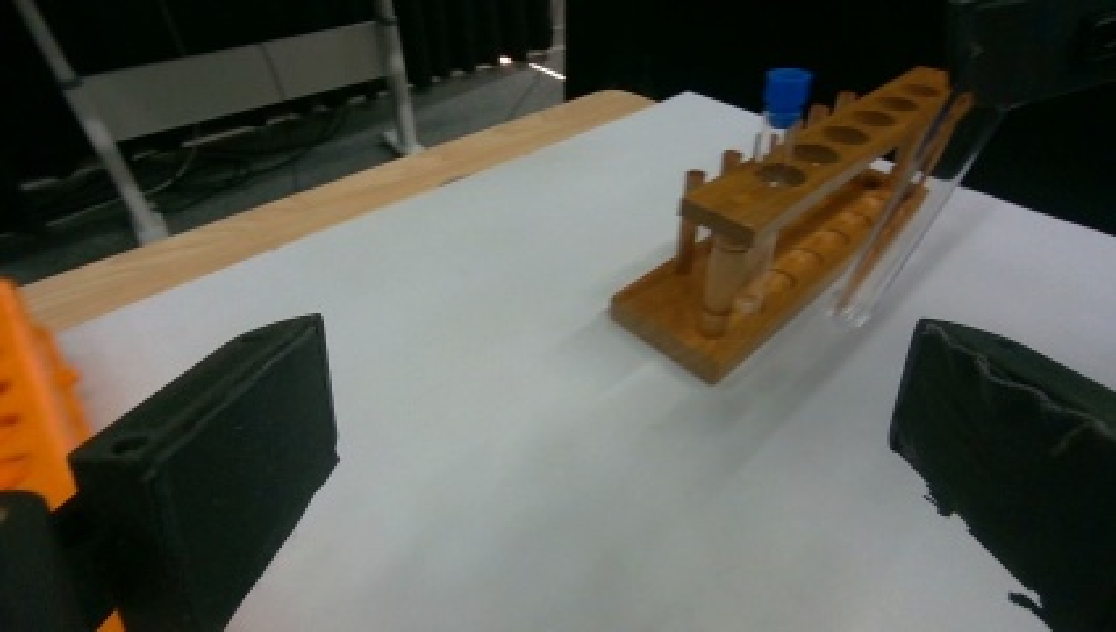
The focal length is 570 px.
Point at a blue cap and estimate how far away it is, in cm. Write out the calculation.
Location: (788, 80)
Endpoints: (782, 128), (790, 70)
Size in the image = √((790 - 782)² + (128 - 70)²) = 59 px
True size ≈ 2.2 cm
Depth = focal length · true size / size in the image = 570 · 2.2 / 59 = 21.3 cm
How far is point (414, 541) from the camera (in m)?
0.210
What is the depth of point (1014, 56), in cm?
13.1
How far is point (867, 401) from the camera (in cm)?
25.9
